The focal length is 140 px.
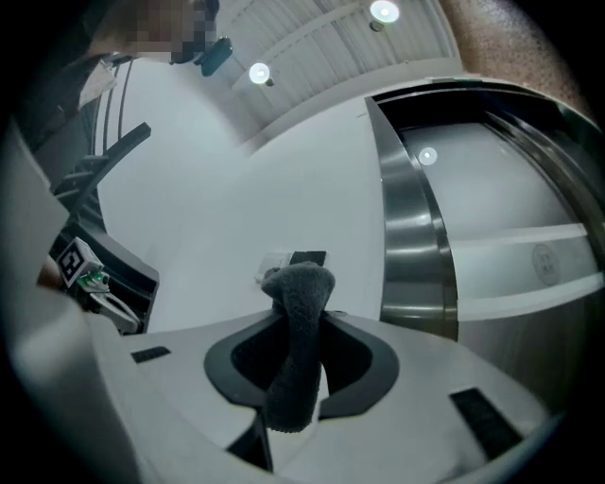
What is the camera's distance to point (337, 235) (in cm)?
28.3

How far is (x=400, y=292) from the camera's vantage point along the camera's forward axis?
145mm

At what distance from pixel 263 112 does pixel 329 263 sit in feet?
15.364

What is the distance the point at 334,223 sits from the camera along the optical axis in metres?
0.306

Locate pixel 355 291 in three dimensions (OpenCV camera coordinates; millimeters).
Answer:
(80, 84, 204)

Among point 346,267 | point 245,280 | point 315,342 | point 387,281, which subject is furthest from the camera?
point 245,280

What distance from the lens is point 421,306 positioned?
0.406ft

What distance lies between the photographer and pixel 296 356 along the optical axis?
0.278ft

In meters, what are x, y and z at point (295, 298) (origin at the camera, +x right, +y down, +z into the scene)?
(-0.006, 0.041, 0.091)

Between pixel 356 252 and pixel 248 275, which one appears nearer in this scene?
pixel 356 252

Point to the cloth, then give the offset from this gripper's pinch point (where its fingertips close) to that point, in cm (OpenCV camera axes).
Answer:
(298, 332), offset (0.3, 1.2, -2.0)

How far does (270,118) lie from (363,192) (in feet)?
14.969

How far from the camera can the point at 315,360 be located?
0.086 meters

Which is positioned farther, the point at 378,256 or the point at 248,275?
the point at 248,275

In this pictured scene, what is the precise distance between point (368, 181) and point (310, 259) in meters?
0.240

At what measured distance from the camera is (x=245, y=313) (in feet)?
0.959

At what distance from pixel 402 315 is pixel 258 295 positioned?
0.280 metres

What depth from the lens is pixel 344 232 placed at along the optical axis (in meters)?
0.279
